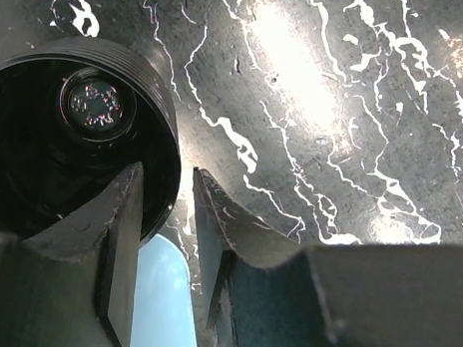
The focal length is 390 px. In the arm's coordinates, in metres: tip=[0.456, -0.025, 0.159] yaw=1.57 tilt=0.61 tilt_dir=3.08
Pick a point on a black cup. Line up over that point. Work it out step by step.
Black cup: pixel (75, 110)
Where the gripper would land: (164, 103)
Gap right in the picture ≈ -0.058 m
Gap up in the picture ≈ 0.002 m
Picture right, in the arm's axes = (cos(yaw), sin(yaw)) = (cos(1.57), sin(1.57)) = (0.001, 1.000)
Picture up, in the arm's axes = (-sin(yaw), cos(yaw)) = (-1.000, 0.001)
Move = gap right · picture right + gap up · picture up = -0.058 · (0.001, 1.000) + 0.002 · (-1.000, 0.001) = (-0.002, -0.058) m
New position = tip + move = (0.456, -0.025) + (-0.002, -0.058) = (0.454, -0.083) m
Length of the move = √((-0.002)² + (-0.058)²) = 0.058 m
Lined up before the move (within 0.02 m)? 0.058 ≥ 0.02, so no
